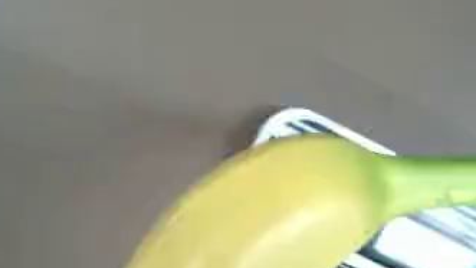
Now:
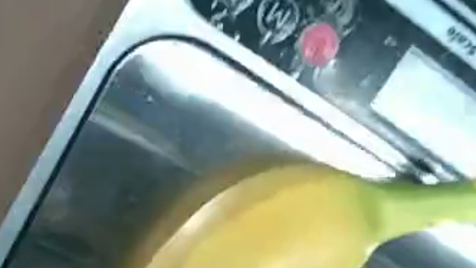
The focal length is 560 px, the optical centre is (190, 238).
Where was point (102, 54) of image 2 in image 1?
hidden
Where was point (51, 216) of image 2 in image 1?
out of view
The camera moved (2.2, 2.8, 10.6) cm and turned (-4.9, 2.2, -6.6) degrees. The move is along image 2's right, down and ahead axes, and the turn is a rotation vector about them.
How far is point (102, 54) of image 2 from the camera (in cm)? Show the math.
Same point in image 1: hidden, so can't triangulate
Depth ≈ 16.1 cm
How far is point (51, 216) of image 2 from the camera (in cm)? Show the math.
Same point in image 1: out of view, so can't triangulate
Depth ≈ 17.3 cm
